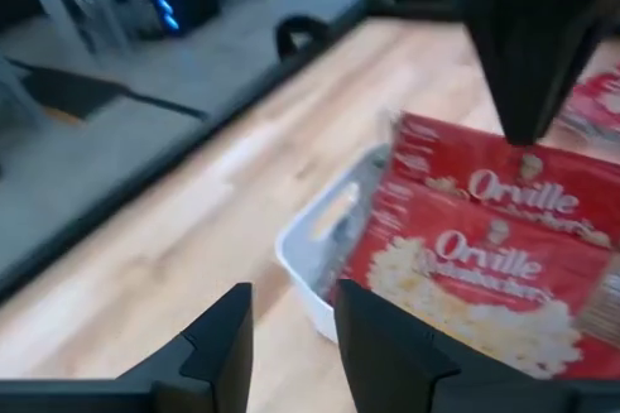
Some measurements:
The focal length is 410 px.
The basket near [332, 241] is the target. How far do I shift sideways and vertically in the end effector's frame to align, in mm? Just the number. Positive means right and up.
[49, -61]
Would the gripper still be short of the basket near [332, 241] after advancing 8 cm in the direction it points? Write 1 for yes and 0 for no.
1
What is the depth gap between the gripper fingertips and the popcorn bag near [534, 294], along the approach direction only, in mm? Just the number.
110
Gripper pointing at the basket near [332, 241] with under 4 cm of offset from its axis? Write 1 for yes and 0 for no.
0
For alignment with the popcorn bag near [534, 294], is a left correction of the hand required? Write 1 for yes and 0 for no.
0
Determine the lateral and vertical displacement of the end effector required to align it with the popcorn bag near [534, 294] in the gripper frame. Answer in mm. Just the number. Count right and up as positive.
[151, -61]
